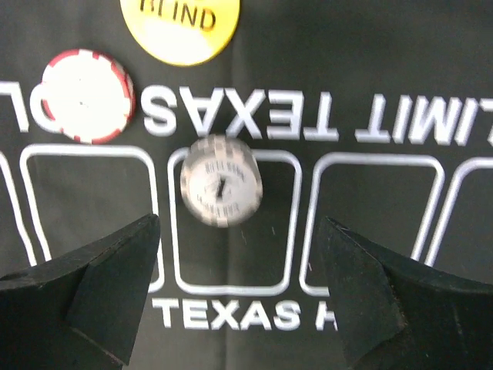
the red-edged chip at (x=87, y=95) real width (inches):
1.6
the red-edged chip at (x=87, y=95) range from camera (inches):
5.4
